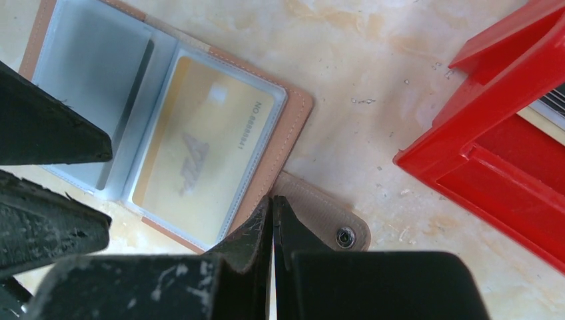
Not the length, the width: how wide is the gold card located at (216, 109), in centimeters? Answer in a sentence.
A gripper closing on the gold card located at (216, 109) needs an opening of about 5.3cm.
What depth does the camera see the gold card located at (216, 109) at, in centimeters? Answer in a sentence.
The gold card located at (216, 109) has a depth from the camera of 14.4cm.
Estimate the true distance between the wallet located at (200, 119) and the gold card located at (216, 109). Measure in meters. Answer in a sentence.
A straight line from the wallet located at (200, 119) to the gold card located at (216, 109) would be 0.010m long.
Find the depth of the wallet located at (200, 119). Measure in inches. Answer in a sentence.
In this image, the depth of the wallet located at (200, 119) is roughly 5.8in.
